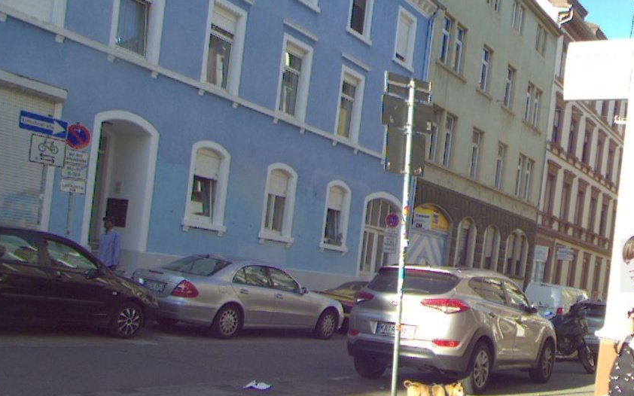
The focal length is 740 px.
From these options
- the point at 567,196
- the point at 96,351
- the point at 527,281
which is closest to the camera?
the point at 96,351

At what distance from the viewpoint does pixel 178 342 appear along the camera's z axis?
41.2ft

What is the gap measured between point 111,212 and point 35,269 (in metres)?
7.42

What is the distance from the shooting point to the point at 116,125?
17449mm

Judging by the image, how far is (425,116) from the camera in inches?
324

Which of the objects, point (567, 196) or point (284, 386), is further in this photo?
point (567, 196)

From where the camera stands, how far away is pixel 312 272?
22417 mm

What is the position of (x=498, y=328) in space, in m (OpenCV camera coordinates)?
(2.47, 1.71, 9.84)

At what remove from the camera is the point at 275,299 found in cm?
1440

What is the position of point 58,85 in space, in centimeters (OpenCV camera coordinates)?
(-495, -204, 1581)

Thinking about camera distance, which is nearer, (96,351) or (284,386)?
(284,386)

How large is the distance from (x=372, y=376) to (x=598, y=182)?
38811 mm

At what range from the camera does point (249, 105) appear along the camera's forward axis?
65.7ft

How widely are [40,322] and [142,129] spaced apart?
24.2ft

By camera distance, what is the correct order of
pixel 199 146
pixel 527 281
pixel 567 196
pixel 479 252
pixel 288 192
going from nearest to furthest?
pixel 199 146 → pixel 288 192 → pixel 479 252 → pixel 527 281 → pixel 567 196

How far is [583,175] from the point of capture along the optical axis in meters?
42.7

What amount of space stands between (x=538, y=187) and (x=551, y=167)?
72.9 inches

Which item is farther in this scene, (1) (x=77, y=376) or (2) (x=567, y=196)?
(2) (x=567, y=196)

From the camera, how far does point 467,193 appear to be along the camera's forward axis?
3045 centimetres

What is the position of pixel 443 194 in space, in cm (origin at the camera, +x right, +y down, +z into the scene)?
(496, -14, 2871)

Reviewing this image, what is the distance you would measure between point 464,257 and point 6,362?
80.2 feet

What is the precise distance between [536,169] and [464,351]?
95.7 ft

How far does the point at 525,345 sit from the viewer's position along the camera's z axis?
10.7 m
